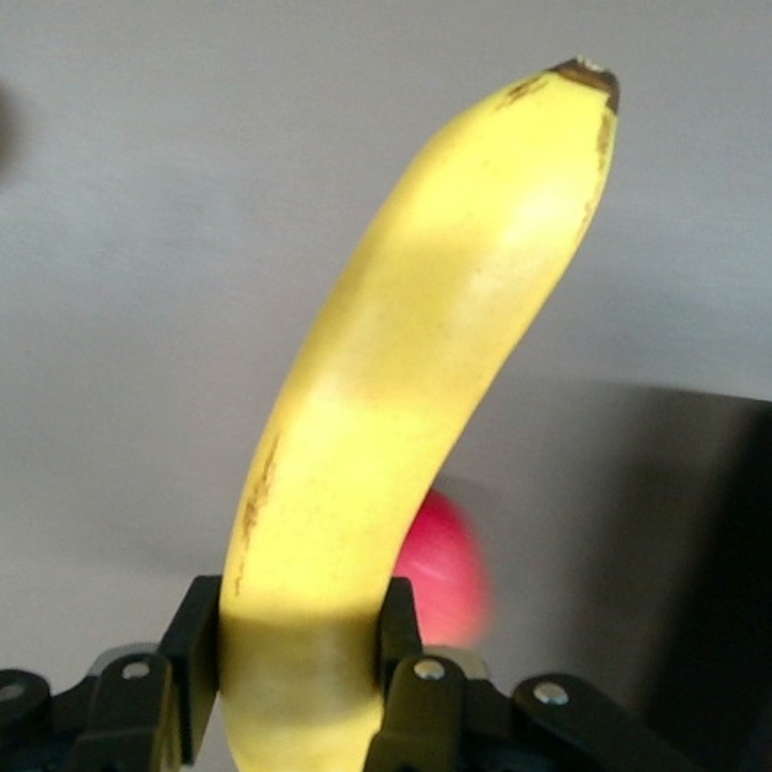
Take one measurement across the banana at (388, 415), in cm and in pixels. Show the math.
True span ≈ 3.4 cm
Opposite edges: (289, 374), (454, 443)
Span in the image = √((454 - 289)² + (443 - 374)²) = 179 px
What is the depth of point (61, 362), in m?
0.339
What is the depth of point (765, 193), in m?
0.319
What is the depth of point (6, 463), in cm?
34.9
